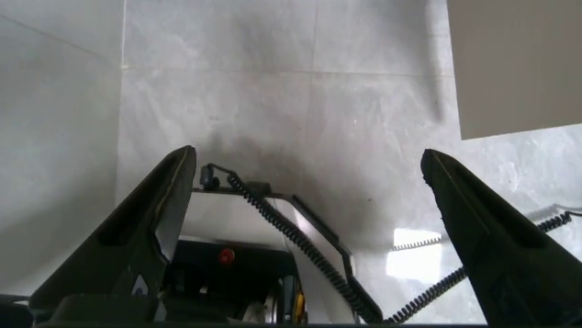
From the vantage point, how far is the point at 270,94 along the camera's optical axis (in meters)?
0.783

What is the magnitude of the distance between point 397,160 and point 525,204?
0.301 m

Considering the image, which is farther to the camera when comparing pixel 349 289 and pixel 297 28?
pixel 297 28

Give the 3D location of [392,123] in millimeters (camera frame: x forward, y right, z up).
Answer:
(732, 246, 98)

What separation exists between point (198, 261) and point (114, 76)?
584mm

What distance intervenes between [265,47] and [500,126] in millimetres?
570

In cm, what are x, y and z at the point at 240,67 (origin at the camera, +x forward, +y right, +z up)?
(79.5, -13.2, 25.5)

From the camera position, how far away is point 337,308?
54.4 cm

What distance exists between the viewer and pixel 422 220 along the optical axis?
2.425 ft

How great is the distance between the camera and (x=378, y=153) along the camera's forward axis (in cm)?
74.4

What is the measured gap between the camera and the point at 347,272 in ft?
1.746

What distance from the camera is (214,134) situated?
0.821 meters

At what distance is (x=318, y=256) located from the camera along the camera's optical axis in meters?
0.519

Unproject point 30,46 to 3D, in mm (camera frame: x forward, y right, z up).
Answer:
(625, -546, 247)

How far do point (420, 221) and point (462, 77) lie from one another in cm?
38.1

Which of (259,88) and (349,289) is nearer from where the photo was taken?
(349,289)

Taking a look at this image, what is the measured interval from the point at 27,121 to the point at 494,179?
1043mm

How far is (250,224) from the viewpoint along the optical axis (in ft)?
1.804

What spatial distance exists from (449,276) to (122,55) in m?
1.048

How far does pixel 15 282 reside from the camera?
653 millimetres
